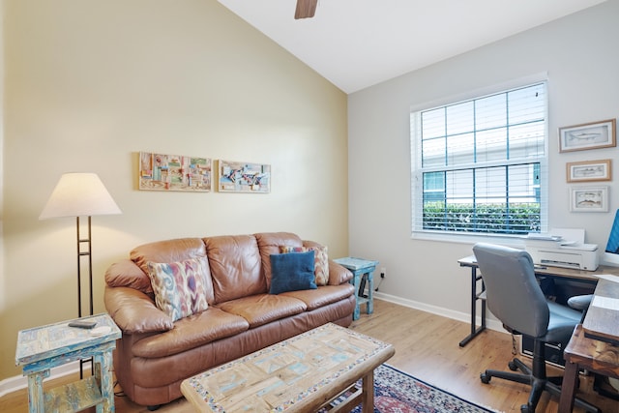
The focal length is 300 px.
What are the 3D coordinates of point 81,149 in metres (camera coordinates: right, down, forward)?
(-1.78, -0.45, 2.38)

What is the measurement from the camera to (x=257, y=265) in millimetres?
3027

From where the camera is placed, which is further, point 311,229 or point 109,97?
point 311,229

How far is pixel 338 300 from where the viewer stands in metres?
2.92

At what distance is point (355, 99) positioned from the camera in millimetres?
4367

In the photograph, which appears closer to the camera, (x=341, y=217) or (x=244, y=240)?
(x=244, y=240)

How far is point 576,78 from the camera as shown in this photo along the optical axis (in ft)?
8.53

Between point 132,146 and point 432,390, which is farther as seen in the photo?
point 132,146

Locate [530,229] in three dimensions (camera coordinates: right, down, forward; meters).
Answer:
(2.11, 0.22, 2.90)

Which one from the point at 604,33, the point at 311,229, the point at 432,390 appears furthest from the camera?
the point at 311,229

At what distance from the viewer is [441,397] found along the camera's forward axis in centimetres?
201

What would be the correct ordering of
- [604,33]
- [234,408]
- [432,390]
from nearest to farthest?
[234,408] < [432,390] < [604,33]

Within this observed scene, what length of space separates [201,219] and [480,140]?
3017 mm

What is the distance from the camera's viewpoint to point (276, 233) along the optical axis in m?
3.40

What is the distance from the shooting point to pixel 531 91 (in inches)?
113

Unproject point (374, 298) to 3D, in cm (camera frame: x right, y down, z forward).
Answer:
(88, 124, 410)

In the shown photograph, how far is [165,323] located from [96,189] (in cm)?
103

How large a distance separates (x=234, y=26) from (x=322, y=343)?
3222mm

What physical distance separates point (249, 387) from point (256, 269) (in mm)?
1647

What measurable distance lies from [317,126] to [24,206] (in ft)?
10.1

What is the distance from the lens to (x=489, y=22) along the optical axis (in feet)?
9.18

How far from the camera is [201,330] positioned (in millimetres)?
2049

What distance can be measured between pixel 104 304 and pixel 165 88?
6.25 feet
